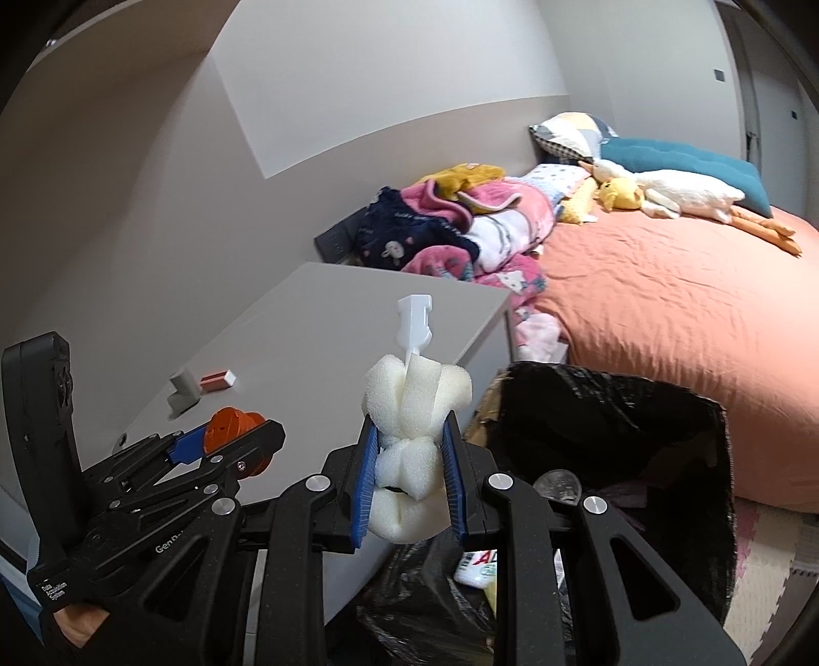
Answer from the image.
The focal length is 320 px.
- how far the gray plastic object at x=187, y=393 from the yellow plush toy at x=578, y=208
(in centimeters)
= 132.7
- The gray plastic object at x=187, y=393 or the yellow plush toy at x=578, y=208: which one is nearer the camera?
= gray plastic object
